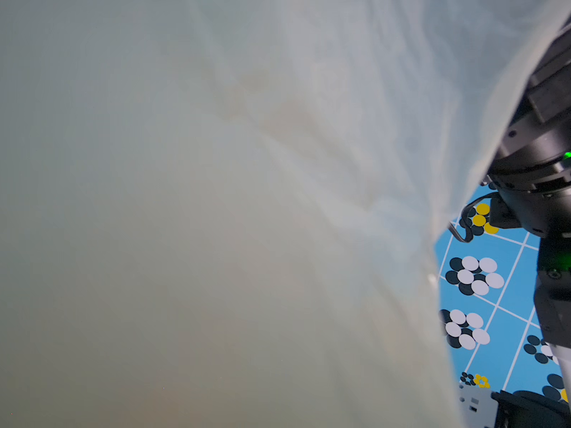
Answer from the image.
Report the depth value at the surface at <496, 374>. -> 630 mm or so.
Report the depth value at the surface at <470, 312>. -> 657 mm or so.
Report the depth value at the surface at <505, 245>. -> 602 mm or so.
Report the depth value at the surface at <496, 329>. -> 623 mm or so.
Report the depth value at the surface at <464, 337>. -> 669 mm or so.
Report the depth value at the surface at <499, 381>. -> 627 mm or so.
